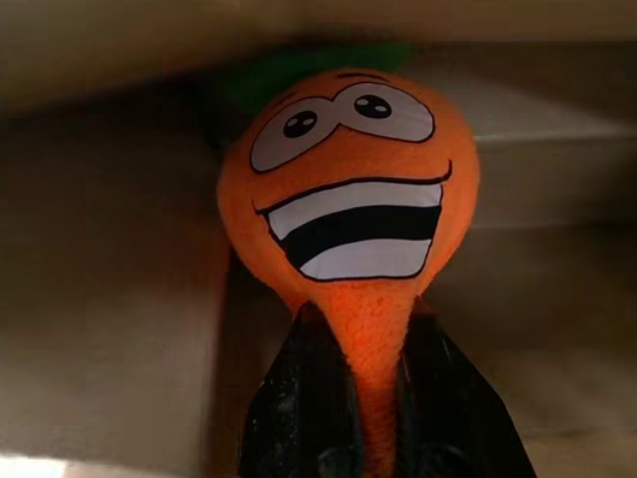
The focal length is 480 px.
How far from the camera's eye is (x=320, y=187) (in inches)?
3.51

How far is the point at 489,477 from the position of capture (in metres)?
0.06

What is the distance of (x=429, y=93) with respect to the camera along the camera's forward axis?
0.11 meters

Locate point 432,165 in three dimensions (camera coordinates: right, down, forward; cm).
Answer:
(2.2, -1.4, 9.3)

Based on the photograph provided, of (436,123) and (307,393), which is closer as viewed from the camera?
(307,393)

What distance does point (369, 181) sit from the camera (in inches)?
3.45

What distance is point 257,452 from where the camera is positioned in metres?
0.06

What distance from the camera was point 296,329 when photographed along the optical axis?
0.262ft

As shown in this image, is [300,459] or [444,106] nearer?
[300,459]

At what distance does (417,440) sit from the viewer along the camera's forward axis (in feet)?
0.21

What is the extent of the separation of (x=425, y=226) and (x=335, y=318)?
2.4cm

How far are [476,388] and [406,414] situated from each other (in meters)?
0.01

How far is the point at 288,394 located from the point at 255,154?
5.3cm

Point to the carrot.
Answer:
[347, 204]

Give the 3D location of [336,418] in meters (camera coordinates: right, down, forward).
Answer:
(0.003, 0.025, 0.066)

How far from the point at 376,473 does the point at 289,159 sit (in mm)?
59

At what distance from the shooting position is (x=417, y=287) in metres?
0.09
